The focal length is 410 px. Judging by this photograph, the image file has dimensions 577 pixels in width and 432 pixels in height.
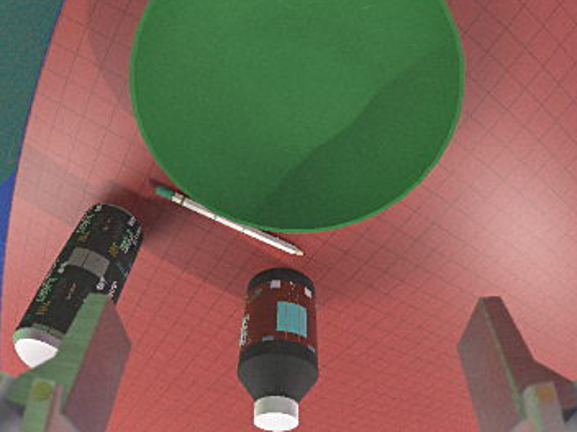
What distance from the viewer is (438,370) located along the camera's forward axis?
43.6 centimetres

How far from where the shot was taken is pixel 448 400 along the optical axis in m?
0.483

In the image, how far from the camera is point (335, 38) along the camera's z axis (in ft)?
0.738

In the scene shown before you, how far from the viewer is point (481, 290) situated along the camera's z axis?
1.166 ft

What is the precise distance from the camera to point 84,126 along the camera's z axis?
264mm

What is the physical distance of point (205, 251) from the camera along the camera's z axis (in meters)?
0.329

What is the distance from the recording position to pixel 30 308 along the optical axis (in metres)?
0.212

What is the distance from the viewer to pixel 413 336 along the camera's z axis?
1.294 feet
